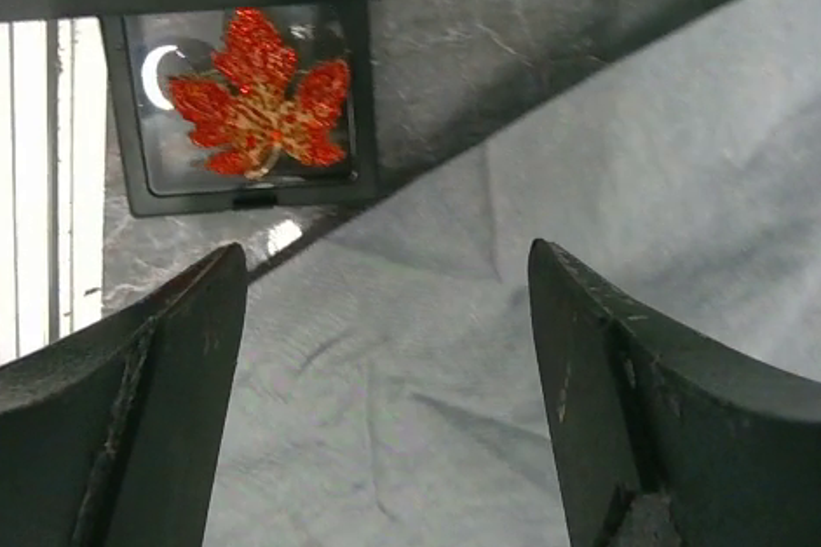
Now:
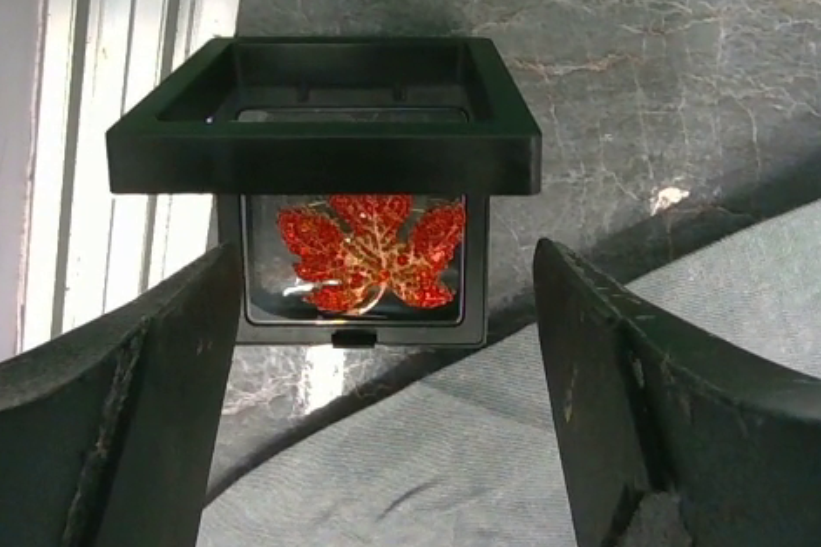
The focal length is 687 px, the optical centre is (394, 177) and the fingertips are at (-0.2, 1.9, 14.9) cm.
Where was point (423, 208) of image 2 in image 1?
[307, 69]
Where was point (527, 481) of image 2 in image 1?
[431, 327]
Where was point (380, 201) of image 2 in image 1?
[264, 60]
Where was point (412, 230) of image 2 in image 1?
[298, 89]
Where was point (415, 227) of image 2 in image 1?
[301, 85]
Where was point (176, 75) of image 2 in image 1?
out of view
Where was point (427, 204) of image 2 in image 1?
[311, 64]
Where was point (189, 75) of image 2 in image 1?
out of view
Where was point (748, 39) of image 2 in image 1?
out of view
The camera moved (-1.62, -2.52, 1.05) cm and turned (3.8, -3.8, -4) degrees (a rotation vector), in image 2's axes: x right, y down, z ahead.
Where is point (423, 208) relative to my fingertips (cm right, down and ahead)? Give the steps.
Same point in image 1: (307, 69)
Lens distortion: small
Corrected for the turn = (307, 69) rotated by (-3.8, 3.8, 4) degrees = (360, 112)
Parallax in y = 112 - 208 = -96 px
Pixels from centre = 112 - 177 = -65 px
Depth = (focal length * move down - pixels from centre * move ahead) / parallax = (687 * (-2.52) - (-65) * 1.05) / (-96) = (-1731.24 - (-68.25)) / (-96) = -1662.99 / (-96) = 17.3 cm
Right of the camera = (x - centre x) * depth / focal length = (423 - 394) * 17.3 / 687 = 0.7 cm
Down from the camera = (y - centre y) * depth / focal length = (208 - 177) * 17.3 / 687 = 0.8 cm
Offset = (right, down, depth) - fingertips = (0.7, 0.8, 17.3) - (-0.2, 1.9, 14.9) = (0.9, -1.1, 2.4) cm
Is that point where the fingertips would close? no
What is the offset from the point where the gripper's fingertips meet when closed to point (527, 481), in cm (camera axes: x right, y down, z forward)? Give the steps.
Same point in image 1: (431, 327)
Lens distortion: small
Corrected for the turn = (431, 327) rotated by (-3.8, 3.8, 4) degrees = (465, 380)
Parallax in y = 380 - 481 = -101 px
Pixels from centre = 380 - 177 = 203 px
Depth = (focal length * move down - pixels from centre * move ahead) / parallax = (687 * (-2.52) - 203 * 1.05) / (-101) = (-1731.24 - 213.15) / (-101) = -1944.39 / (-101) = 19.3 cm
Right of the camera = (x - centre x) * depth / focal length = (527 - 394) * 19.3 / 687 = 3.7 cm
Down from the camera = (y - centre y) * depth / focal length = (481 - 177) * 19.3 / 687 = 8.5 cm
Offset = (right, down, depth) - fingertips = (3.7, 8.5, 19.3) - (-0.2, 1.9, 14.9) = (3.9, 6.6, 4.4) cm
Is that point where the fingertips would close? no
